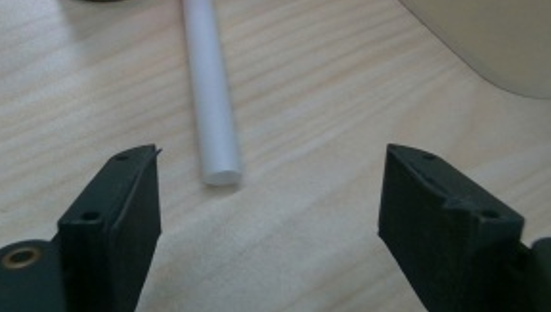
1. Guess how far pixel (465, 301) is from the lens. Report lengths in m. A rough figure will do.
0.07 meters
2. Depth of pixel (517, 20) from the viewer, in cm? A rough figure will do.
15 centimeters
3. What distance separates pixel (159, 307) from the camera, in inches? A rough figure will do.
4 inches
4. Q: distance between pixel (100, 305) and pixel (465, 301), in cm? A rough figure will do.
6 centimeters
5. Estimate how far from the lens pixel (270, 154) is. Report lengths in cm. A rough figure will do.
14 centimeters
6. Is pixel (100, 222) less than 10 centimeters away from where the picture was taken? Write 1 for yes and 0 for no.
1
